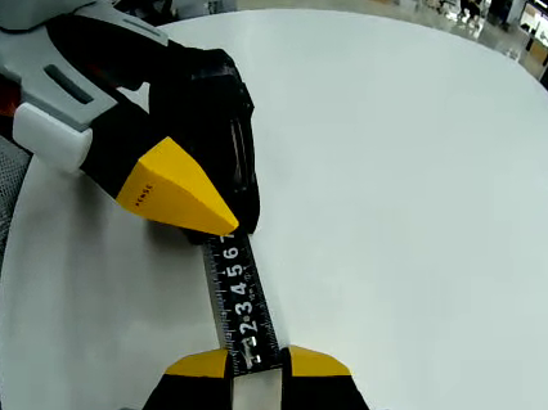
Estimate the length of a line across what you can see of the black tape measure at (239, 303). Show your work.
True size ≈ 2.3 cm
Opposite edges: (215, 310), (263, 297)
Size in pixels = √((263 − 215)² + (310 − 297)²) = 50 px
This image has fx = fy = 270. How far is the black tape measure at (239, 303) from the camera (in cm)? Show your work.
Distance = focal length × true size / size in pixels = 270 × 2.3 / 50 = 12.4 cm
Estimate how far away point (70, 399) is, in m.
0.106
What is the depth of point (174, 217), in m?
0.114
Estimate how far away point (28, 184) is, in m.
0.189
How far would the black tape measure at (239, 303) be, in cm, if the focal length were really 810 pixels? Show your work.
Distance = focal length × true size / size in pixels = 810 × 2.3 / 50 = 37.3 cm
